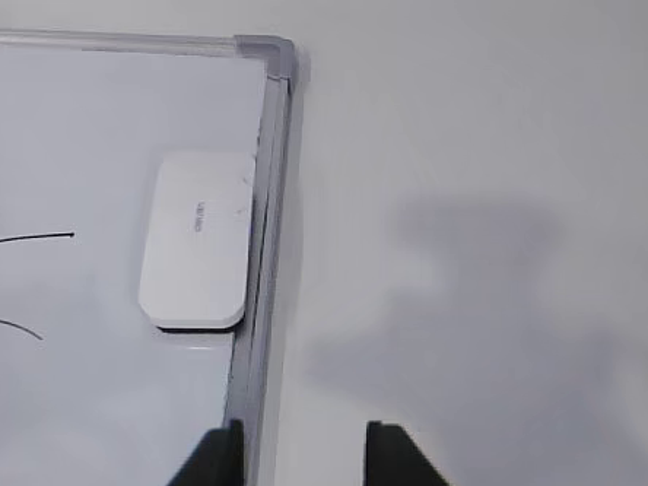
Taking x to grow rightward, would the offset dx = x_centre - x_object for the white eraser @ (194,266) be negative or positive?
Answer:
Positive.
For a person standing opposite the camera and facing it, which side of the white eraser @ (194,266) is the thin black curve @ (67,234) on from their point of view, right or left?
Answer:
Right.
